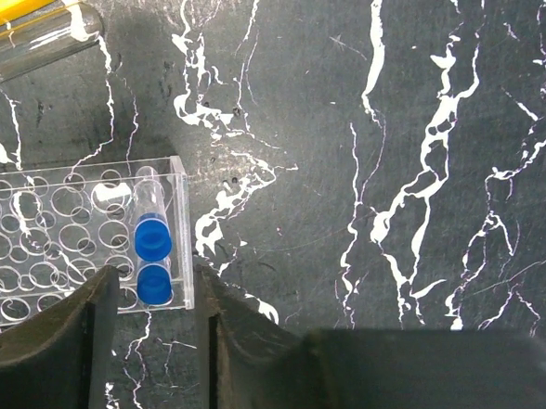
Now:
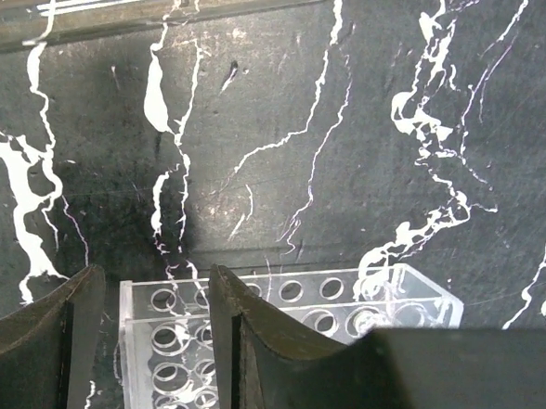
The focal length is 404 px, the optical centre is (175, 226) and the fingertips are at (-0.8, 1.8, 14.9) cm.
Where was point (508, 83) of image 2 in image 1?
[266, 70]
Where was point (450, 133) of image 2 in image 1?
[232, 117]
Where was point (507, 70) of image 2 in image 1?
[261, 60]
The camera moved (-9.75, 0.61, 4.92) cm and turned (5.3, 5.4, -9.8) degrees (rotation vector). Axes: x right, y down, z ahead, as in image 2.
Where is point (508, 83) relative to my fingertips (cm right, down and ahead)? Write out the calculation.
In image 1: (266, 70)
Lens distortion: small
Corrected for the turn = (266, 70) rotated by (-5.3, -5.4, 9.8) degrees = (246, 127)
Parallax in x = 246 - 508 = -262 px
Pixels from centre = 246 - 175 = 71 px
Depth = (focal length × move right - pixels from centre × move ahead) / parallax = (404 × (-9.75) - 71 × 4.92) / (-262) = (-3939 - 349.32) / (-262) = -4288.32 / (-262) = 16.4 cm
Right of the camera ≈ 13.7 cm
Down from the camera ≈ -5.9 cm
From the fingertips = (right, down, depth) - fingertips = (13.7, -5.9, 16.4) - (-0.8, 1.8, 14.9) = (14.5, -7.7, 1.5) cm
Between the fingers? no
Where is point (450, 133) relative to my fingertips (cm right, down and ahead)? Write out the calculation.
In image 1: (232, 117)
Lens distortion: small
Corrected for the turn = (232, 117) rotated by (-5.3, -5.4, 9.8) degrees = (207, 165)
Parallax in x = 207 - 450 = -243 px
Pixels from centre = 207 - 175 = 32 px
Depth = (focal length × move right - pixels from centre × move ahead) / parallax = (404 × (-9.75) - 32 × 4.92) / (-243) = (-3939 - 157.44) / (-243) = -4096.44 / (-243) = 16.9 cm
Right of the camera ≈ 11.7 cm
Down from the camera ≈ -4.0 cm
From the fingertips = (right, down, depth) - fingertips = (11.7, -4.0, 16.9) - (-0.8, 1.8, 14.9) = (12.5, -5.8, 2.0) cm
Between the fingers? no
